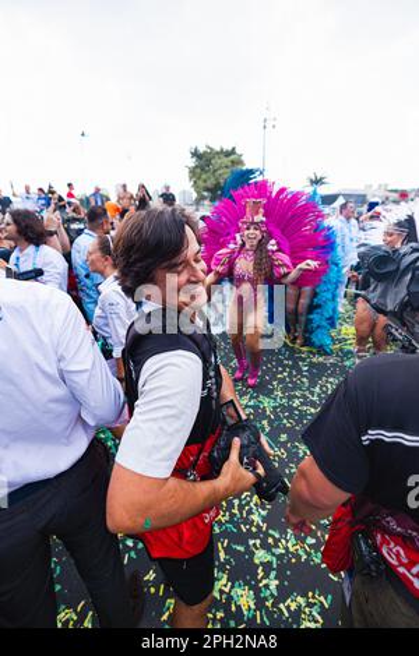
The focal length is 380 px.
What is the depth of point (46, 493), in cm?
111.8
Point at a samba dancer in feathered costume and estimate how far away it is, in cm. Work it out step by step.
Pixel: (263, 256)
Edge pixels: (235, 378), (280, 189)
Size in pixels = √((280 - 235)² + (378 - 189)²) = 194 px
Actual size ≈ 169.2 cm
Distance from the camera = focal length · actual size / size in pixels = 380 · 169.2 / 194 = 331.4 cm
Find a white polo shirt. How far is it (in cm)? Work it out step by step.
Pixel: (162, 412)
Edge pixels: (145, 475), (158, 306)
Size in pixels = √((158 - 145)² + (475 - 306)²) = 169 px
Actual size ≈ 40.0 cm
Distance from the camera = focal length · actual size / size in pixels = 380 · 40.0 / 169 = 89.9 cm
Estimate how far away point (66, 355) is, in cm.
106.2
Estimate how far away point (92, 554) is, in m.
1.234
